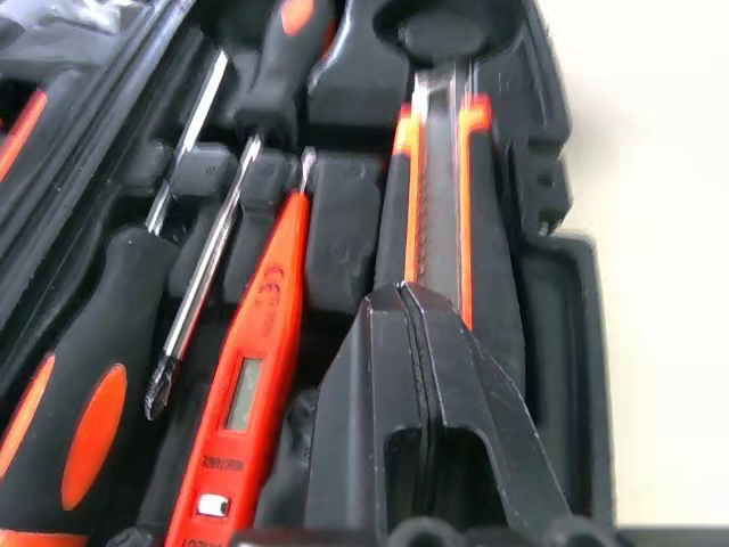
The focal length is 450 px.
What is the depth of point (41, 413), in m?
0.099
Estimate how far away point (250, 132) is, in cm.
15.3
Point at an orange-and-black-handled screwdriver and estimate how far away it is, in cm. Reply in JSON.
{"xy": [236, 439], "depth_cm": 9.6}
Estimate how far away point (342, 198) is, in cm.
13.0
